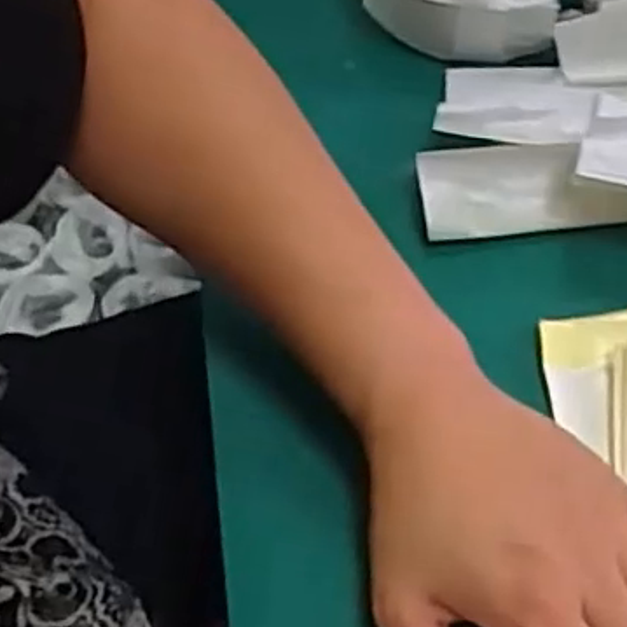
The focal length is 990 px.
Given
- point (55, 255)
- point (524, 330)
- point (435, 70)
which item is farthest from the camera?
point (55, 255)

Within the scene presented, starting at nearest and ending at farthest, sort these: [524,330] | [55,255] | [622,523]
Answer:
[622,523]
[524,330]
[55,255]

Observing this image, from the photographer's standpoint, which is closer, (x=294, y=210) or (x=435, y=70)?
(x=294, y=210)

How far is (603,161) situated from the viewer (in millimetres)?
387

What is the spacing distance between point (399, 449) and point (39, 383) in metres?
0.28

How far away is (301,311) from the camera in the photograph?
0.36m

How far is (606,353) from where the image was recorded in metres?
0.39

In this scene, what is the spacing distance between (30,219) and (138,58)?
957 mm

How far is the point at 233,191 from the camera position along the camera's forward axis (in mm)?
352

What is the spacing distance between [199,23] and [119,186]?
66mm

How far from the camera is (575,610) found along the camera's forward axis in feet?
1.02

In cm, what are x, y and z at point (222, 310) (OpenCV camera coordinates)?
(-3.4, -0.2, 38.2)

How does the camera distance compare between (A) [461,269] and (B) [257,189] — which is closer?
(B) [257,189]

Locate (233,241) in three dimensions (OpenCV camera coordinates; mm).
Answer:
(-29, -27, 365)

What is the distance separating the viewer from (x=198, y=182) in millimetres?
355

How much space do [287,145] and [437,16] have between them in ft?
0.50

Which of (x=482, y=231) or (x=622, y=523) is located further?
(x=482, y=231)

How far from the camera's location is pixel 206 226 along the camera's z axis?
36.5 cm

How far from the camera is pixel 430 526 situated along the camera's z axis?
32.8 centimetres

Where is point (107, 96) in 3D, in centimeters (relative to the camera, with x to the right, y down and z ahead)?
(-7.2, -7.6, 34.9)

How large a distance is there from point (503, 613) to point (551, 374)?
4.51 inches

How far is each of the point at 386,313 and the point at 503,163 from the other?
10.3cm

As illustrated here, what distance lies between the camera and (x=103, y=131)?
0.36 meters
